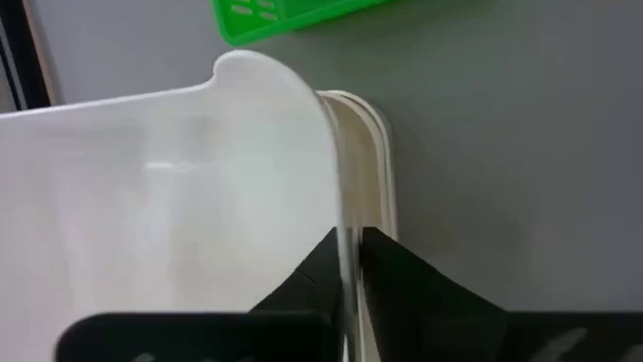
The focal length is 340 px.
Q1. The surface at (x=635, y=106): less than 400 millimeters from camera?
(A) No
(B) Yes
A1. B

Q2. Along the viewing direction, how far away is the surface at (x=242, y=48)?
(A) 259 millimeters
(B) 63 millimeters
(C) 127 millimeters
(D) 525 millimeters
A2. A

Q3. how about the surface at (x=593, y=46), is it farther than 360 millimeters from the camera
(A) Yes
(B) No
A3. B

